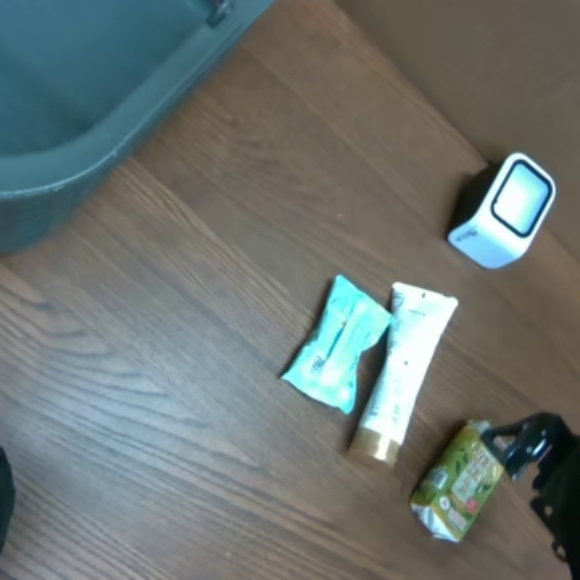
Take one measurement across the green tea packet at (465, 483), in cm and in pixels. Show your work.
Real size ≈ 6.5 cm
Endpoints: (437, 464), (486, 497)
Size in pixels = √((486 - 437)² + (497 - 464)²) = 59 px
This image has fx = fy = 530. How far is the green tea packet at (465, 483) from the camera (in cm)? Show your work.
Depth = focal length · real size / size in pixels = 530 · 6.5 / 59 = 58.4 cm
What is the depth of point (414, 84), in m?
0.713
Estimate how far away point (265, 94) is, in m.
0.597
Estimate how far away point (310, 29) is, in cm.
64.7
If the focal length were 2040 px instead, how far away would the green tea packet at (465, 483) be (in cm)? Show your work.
Depth = focal length · real size / size in pixels = 2040 · 6.5 / 59 = 224.7 cm
